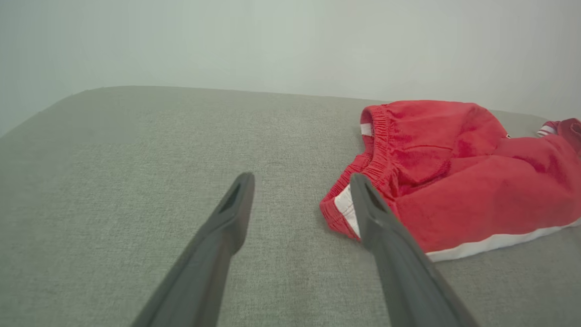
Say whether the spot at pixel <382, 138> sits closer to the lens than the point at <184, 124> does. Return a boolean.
True

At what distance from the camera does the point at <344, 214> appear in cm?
The point at <344, 214> sits about 18.8 centimeters away.

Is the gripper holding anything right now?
No, its two fingers are open with nothing gripped between them.

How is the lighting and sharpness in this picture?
The lighting is soft and even, and the image looks slightly hazy, with the gripper fingers a bit blurry.

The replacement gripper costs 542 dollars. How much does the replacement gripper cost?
The replacement gripper costs 542 dollars.

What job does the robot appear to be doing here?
It seems to be handling a piece of clothing on a table, perhaps to fold or straighten it.

